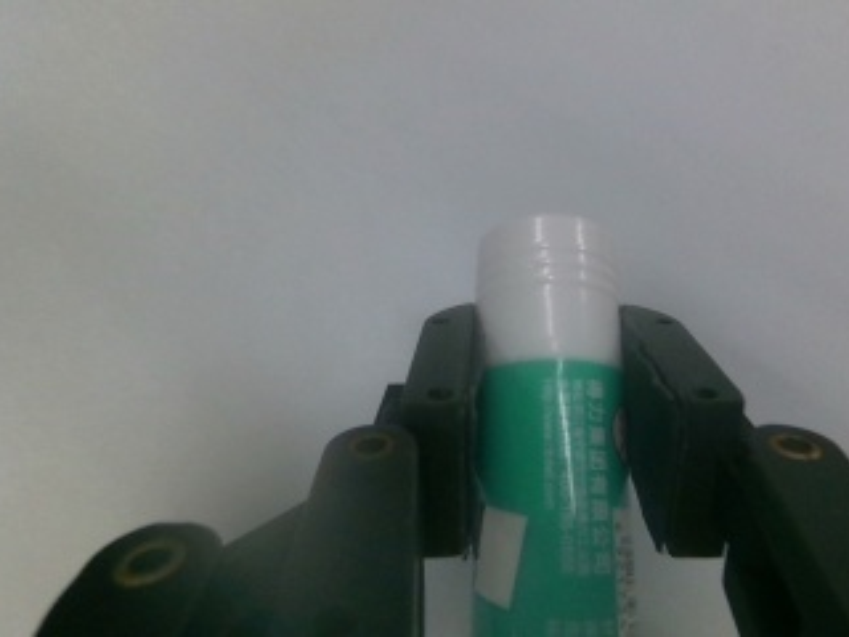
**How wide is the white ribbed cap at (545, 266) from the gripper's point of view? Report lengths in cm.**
2.3 centimeters

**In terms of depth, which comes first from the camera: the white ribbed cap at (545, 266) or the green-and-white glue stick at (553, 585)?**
the green-and-white glue stick

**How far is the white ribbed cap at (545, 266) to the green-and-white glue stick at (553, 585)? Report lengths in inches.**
1.9 inches

